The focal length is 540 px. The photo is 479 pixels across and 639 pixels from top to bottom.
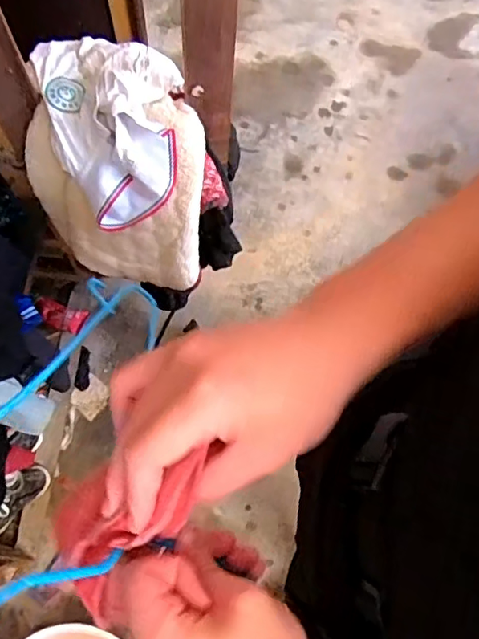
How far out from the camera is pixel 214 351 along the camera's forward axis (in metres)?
0.274

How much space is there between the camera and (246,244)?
1537 millimetres

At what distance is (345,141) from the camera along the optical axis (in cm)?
164.1

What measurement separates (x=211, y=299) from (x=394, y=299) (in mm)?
1190

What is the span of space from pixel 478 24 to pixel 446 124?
1.255ft

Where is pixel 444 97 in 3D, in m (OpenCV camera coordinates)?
(0.643, -0.695, 1.714)

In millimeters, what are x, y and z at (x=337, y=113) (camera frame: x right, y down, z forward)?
(299, -631, 1667)

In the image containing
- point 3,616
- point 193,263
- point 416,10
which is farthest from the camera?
point 416,10

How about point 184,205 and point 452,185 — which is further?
point 452,185

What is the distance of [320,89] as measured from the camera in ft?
5.469

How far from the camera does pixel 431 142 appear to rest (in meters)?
1.661

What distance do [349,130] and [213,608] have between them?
159.2 centimetres

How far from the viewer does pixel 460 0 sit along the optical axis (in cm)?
180.7

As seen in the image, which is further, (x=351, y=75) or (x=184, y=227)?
(x=351, y=75)

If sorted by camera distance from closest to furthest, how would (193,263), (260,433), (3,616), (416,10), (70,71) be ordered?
(260,433) < (70,71) < (193,263) < (3,616) < (416,10)

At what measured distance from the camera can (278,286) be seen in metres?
1.516

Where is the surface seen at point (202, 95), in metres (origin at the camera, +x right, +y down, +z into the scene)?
(-0.056, -0.341, 0.821)

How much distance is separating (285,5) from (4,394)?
1.502 metres

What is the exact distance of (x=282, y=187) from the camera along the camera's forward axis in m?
1.591

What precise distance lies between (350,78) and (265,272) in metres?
0.701

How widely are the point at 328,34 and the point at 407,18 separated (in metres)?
0.278

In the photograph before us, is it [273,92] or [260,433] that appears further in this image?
[273,92]

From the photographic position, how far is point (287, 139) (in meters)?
1.634
